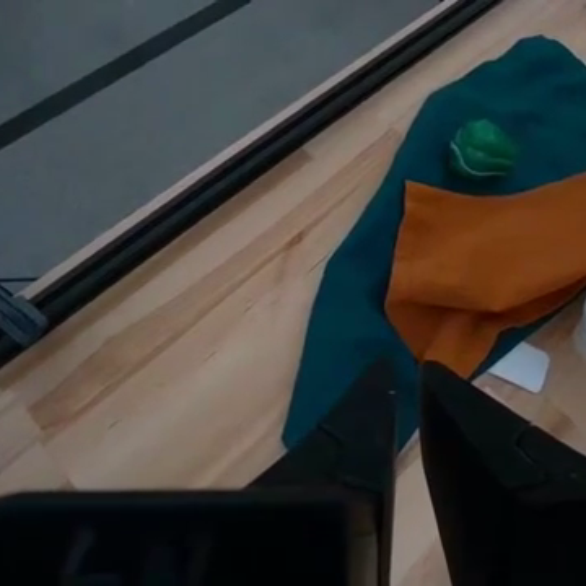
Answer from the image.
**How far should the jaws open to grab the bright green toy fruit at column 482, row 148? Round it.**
Somewhere near 6 cm.

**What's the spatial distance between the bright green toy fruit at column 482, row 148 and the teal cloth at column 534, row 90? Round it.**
My estimate is 13 cm.

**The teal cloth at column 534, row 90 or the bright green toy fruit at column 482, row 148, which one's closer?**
That's the bright green toy fruit.

